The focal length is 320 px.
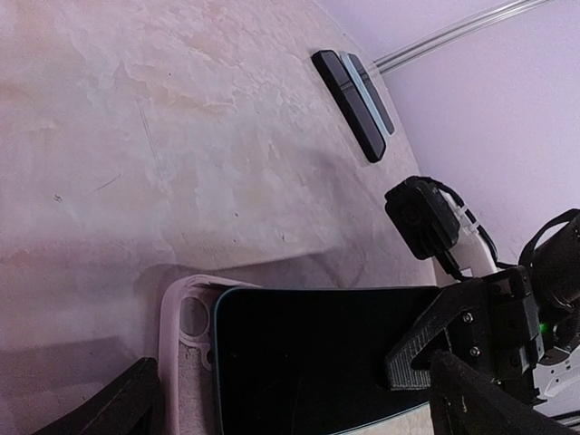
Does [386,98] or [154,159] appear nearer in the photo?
[154,159]

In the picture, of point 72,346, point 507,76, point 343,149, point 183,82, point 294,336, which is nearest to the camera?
point 72,346

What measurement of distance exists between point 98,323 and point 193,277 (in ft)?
0.146

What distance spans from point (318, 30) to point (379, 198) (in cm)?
26.1

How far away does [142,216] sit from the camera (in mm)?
119

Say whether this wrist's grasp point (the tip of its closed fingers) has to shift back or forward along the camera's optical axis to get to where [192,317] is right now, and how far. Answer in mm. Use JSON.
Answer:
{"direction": "forward", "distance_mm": 26}

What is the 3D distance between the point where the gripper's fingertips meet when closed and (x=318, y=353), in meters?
0.040

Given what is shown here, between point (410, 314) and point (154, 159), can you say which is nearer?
point (154, 159)

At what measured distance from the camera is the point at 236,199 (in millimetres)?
167

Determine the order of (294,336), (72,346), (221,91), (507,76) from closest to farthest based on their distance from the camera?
(72,346), (294,336), (221,91), (507,76)

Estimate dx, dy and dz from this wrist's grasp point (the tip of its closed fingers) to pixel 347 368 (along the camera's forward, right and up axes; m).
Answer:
(0.041, 0.025, -0.019)

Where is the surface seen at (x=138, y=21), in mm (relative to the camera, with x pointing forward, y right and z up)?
(142, -86, 110)

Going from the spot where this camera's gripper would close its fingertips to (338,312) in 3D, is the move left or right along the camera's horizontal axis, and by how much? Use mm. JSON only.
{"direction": "right", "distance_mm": 21}

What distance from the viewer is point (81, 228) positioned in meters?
0.096

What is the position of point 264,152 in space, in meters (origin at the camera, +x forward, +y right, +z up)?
(0.202, -0.017, 0.042)

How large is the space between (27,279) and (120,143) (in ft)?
0.222

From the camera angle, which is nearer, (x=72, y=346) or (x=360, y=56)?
(x=72, y=346)

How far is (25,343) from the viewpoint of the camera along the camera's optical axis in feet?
0.222

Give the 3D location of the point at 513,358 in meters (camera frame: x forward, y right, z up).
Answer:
(0.147, 0.133, -0.084)

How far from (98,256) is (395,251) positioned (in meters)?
0.315

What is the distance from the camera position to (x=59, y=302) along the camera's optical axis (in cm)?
8.2

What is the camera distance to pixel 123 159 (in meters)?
0.118

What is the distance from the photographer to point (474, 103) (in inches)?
25.58

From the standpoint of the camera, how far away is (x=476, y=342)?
15.7cm

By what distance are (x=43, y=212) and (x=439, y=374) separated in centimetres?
14.1

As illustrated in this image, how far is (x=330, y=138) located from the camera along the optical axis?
29.8 cm
